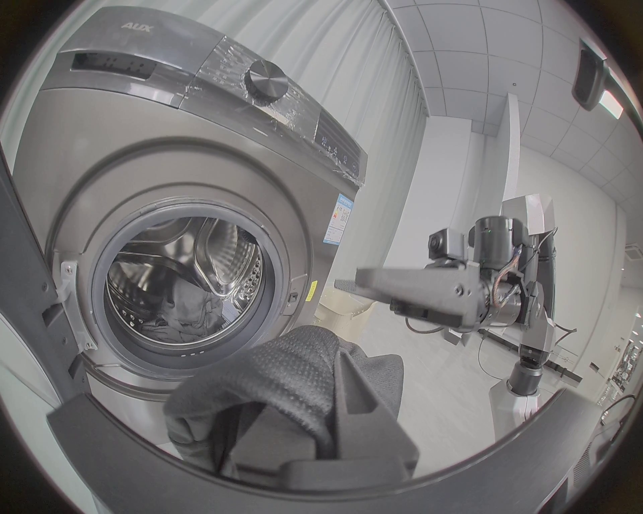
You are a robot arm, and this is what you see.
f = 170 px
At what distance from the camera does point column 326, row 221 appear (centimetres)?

Roughly 36.1 cm from the viewpoint.

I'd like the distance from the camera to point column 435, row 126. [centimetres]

Point column 435, row 126 sits about 201.8 cm away.

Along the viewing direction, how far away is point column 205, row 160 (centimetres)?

That's 17.1 cm.

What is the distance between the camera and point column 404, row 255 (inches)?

Estimated at 91.2 in.

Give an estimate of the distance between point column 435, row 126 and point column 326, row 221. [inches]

Around 123.2 in, point to point.

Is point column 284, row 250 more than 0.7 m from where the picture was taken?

No

